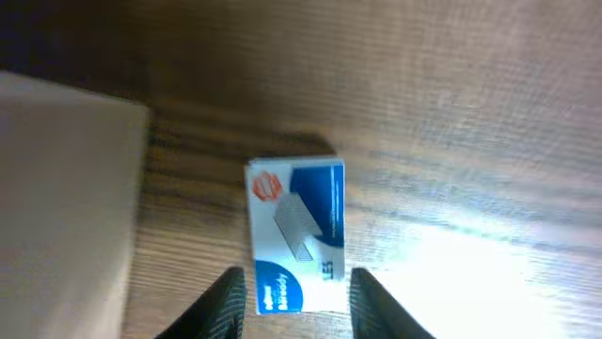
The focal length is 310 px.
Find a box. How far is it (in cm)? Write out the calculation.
Location: (295, 185)
Opposite edges: (294, 159), (300, 311)
Size in pixels = √((300 - 294)² + (311 - 159)²) = 152 px
True size ≈ 5.1 cm
Depth = focal length × true size / size in pixels = 310 × 5.1 / 152 = 10.4 cm
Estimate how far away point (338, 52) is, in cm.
10.2
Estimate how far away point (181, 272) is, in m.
0.121
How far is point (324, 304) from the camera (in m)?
0.101
